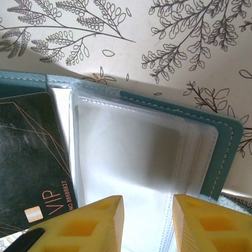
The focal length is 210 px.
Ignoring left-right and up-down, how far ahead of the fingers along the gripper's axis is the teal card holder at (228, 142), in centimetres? 1
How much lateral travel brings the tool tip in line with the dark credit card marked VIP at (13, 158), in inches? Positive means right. -3
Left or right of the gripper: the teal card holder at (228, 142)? right
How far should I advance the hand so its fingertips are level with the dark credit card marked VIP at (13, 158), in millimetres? 23
